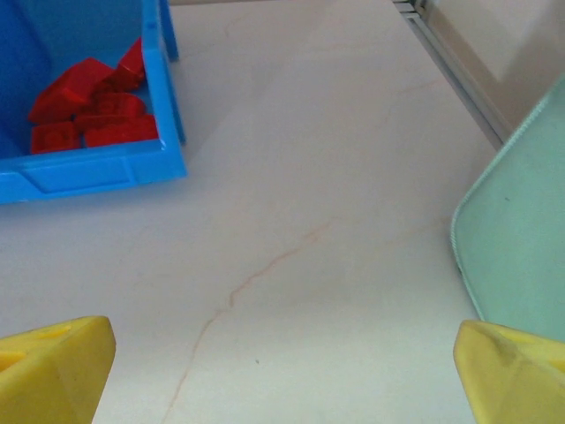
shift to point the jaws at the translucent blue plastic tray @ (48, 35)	0.246 metres to the left / 0.075 metres up
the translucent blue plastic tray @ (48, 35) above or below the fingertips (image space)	above
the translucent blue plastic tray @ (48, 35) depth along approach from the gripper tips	0.329 metres
